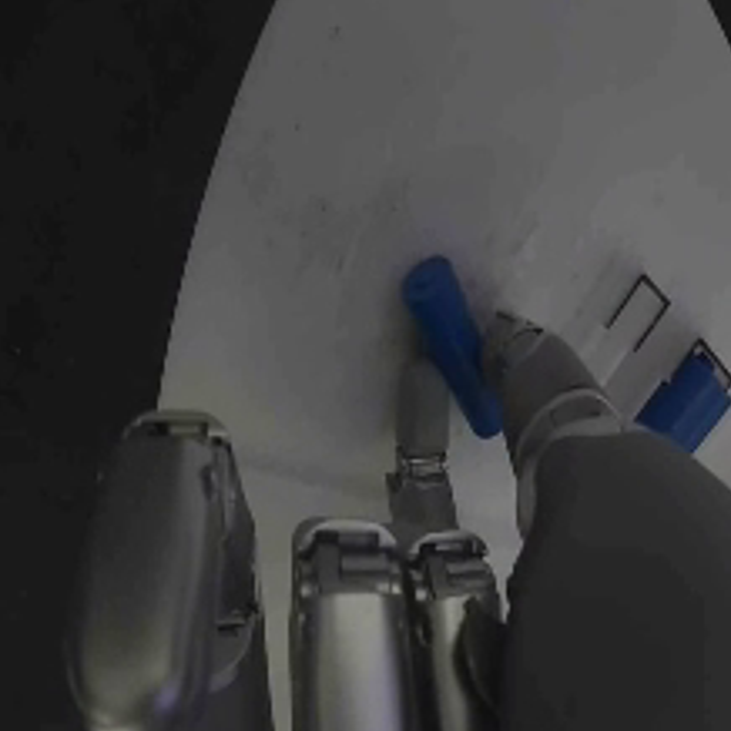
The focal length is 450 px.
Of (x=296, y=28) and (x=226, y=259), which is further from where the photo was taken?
(x=226, y=259)

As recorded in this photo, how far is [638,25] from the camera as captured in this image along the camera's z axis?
104 mm

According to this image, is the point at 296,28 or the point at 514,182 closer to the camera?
the point at 296,28

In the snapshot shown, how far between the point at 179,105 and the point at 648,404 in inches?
6.71

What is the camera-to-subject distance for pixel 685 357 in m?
0.144

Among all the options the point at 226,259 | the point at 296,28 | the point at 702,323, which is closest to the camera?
the point at 296,28

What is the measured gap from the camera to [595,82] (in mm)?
111

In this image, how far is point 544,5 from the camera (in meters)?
0.101

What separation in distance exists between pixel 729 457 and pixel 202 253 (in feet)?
0.894

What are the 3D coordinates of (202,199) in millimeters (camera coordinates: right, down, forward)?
(-41, -33, 112)

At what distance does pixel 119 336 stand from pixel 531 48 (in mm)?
124

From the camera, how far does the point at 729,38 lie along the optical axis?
0.106 meters

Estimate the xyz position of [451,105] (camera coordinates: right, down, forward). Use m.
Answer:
(0.019, -0.054, 0.110)

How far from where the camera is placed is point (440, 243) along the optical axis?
12.6cm

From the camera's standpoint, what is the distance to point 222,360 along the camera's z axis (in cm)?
13.0

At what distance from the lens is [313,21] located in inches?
3.86

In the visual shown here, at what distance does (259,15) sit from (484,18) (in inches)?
2.06

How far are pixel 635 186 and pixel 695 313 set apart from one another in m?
0.063

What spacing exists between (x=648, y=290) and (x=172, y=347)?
151mm

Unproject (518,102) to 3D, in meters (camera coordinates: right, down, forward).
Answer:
(0.037, -0.058, 0.112)

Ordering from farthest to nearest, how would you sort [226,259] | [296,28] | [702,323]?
[702,323], [226,259], [296,28]

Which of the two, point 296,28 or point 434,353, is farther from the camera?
point 434,353

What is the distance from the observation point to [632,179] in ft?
0.408
